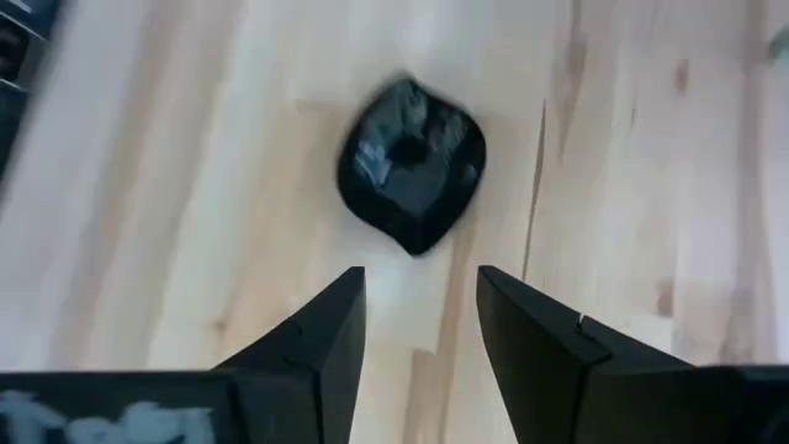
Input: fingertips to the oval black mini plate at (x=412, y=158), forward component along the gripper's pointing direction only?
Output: 12.6 cm.
